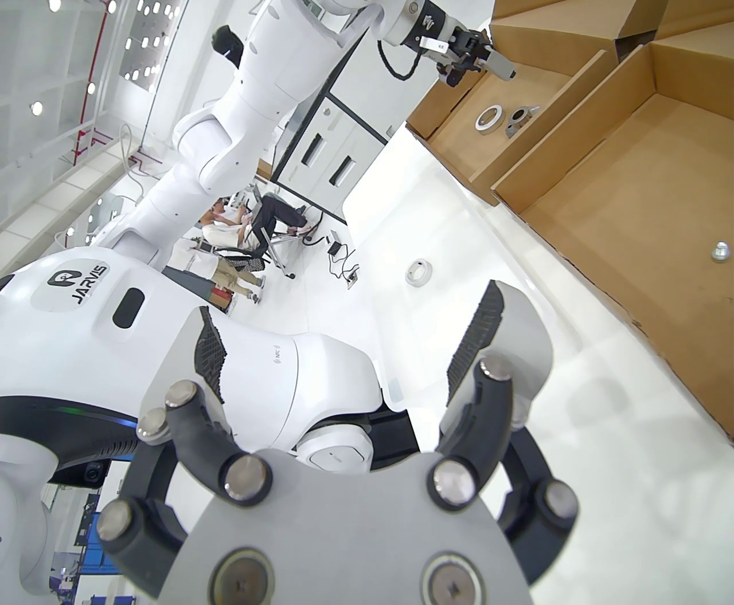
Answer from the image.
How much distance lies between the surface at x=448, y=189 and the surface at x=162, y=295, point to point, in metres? About 0.511 m
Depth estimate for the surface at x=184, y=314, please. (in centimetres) About 40.6 cm
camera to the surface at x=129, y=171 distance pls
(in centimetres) About 567.9 cm
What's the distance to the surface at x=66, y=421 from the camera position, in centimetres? About 28.8 cm
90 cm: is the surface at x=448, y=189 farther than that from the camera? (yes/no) No
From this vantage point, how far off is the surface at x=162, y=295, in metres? About 0.402 m
